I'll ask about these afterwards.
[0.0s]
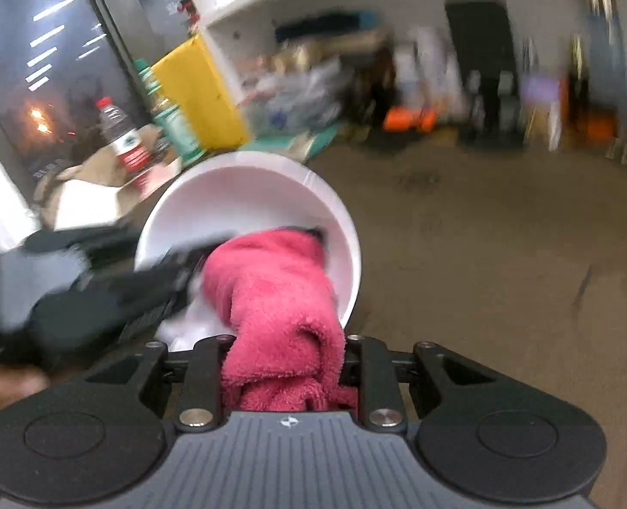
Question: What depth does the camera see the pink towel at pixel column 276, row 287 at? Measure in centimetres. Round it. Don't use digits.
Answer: eleven centimetres

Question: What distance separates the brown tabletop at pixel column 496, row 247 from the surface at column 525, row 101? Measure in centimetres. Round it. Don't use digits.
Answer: eighteen centimetres

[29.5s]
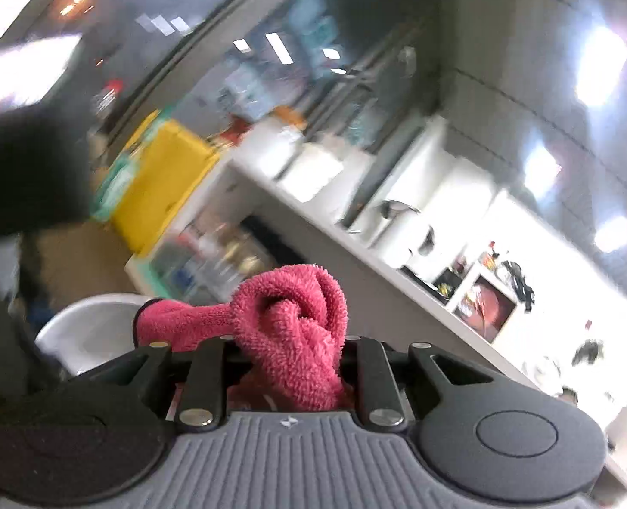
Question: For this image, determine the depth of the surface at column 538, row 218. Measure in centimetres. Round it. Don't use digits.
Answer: two hundred sixty-six centimetres

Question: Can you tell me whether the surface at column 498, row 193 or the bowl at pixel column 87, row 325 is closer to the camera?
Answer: the bowl at pixel column 87, row 325

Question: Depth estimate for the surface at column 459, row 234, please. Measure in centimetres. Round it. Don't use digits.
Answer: two hundred eighty-four centimetres

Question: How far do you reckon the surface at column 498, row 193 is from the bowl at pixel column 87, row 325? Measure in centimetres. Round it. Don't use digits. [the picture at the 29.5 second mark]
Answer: three hundred forty centimetres

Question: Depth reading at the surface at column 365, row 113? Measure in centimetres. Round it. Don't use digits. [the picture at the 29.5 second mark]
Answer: one hundred eighty-nine centimetres

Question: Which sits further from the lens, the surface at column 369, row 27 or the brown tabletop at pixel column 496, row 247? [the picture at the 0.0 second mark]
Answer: the surface at column 369, row 27

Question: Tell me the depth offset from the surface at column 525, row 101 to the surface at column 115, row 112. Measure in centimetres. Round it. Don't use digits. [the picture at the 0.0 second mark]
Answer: thirty-two centimetres

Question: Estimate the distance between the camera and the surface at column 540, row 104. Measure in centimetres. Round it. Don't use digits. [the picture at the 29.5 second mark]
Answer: one hundred eighty-seven centimetres

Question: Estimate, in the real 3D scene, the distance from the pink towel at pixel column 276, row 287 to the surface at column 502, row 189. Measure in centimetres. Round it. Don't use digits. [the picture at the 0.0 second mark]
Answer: twenty-five centimetres

